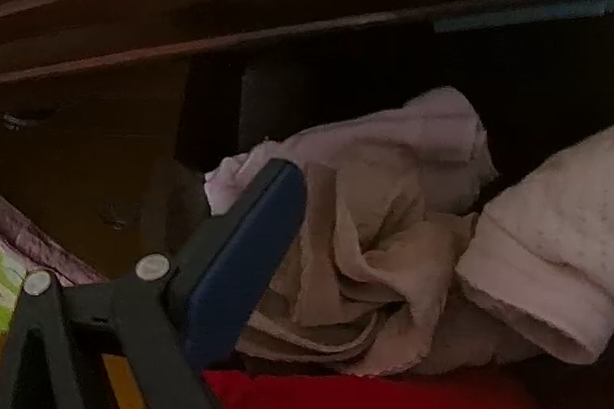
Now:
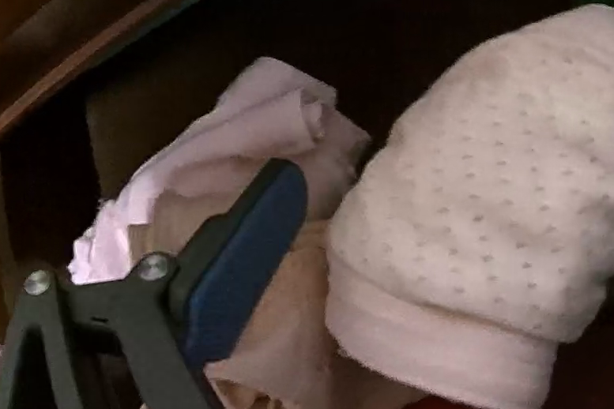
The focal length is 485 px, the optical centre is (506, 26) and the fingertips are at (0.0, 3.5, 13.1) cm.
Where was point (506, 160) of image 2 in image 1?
out of view
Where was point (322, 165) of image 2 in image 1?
[462, 177]
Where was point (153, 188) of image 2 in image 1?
[331, 144]
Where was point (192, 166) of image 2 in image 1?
[369, 141]
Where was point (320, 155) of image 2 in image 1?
[466, 169]
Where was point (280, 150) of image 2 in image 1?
[443, 153]
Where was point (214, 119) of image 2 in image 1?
[397, 115]
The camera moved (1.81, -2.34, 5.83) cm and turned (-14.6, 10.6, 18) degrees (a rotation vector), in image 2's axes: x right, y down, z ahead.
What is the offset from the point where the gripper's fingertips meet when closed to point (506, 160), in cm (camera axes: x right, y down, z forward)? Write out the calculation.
In image 1: out of view, so can't triangulate
Depth by eye ≈ 9.8 cm
Right of the camera = (x − centre x) × depth ÷ focal length = (506 − 506) × 9.8 ÷ 485 = 0.0 cm
Down from the camera = (y − centre y) × depth ÷ focal length = (160 − 26) × 9.8 ÷ 485 = 2.7 cm
From the fingertips = (right, down, depth) − fingertips = (0.0, 2.7, 9.8) − (0.0, 3.5, 13.1) = (0.0, -0.8, -3.3) cm
If I closed now, would that point be between the fingertips? maybe
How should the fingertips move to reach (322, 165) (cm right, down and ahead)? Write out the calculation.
In image 1: (462, 177)
Lens distortion: significant, but it mostly cancels in the depth
Corrected for the turn = (462, 177) rotated by (14.6, -10.6, -18) degrees = (404, 72)
Shift in y = 72 − 165 = -93 px
Pixels from centre = 72 − 26 = 46 px
Depth = (focal length × move down − pixels from centre × move ahead) ÷ shift = (485 × (-2.34) − 46 × 5.83) ÷ (-93) = (-1134.9 − 268.18) ÷ (-93) = -1403.08 ÷ (-93) = 15.1 cm
Right of the camera ≈ -6.2 cm
Down from the camera ≈ 4.7 cm
From the fingertips = (right, down, depth) − fingertips = (-6.2, 4.7, 15.1) − (0.0, 3.5, 13.1) = (-6.2, 1.2, 2.0) cm
If I closed now, would that point be between the fingertips? no
